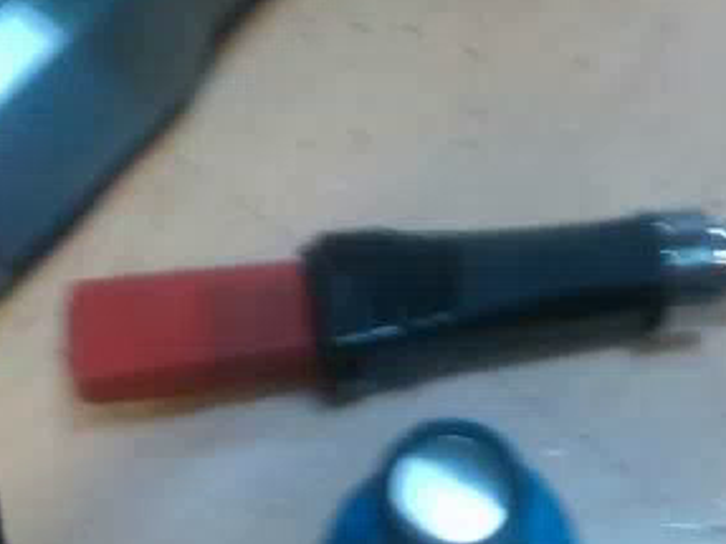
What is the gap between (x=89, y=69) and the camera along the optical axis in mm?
306

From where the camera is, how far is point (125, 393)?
0.30m

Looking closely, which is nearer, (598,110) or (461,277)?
(461,277)

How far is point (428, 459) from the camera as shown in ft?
0.79

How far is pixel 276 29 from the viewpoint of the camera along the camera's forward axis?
14.03 inches

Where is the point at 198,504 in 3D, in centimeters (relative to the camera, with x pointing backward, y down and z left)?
(-31.2, 4.6, 3.3)

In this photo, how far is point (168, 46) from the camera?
32.3 centimetres

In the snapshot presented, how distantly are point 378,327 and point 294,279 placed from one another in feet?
0.07

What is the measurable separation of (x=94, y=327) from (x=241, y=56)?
0.277ft

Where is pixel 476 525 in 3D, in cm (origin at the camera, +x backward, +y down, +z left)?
(-23.7, 3.9, -1.8)

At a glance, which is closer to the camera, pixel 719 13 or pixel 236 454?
pixel 236 454

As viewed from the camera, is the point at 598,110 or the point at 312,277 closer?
the point at 312,277

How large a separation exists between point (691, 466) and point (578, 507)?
0.081ft

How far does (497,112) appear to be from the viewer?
13.56 inches

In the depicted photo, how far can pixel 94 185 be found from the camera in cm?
33.5

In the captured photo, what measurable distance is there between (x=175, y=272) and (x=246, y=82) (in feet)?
0.16

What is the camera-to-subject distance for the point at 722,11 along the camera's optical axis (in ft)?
1.15

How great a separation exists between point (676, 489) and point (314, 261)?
86 mm

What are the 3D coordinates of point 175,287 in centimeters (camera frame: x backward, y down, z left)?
(-30.2, 0.3, 3.6)

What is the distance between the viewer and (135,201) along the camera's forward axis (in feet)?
1.12

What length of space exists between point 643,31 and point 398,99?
60 mm
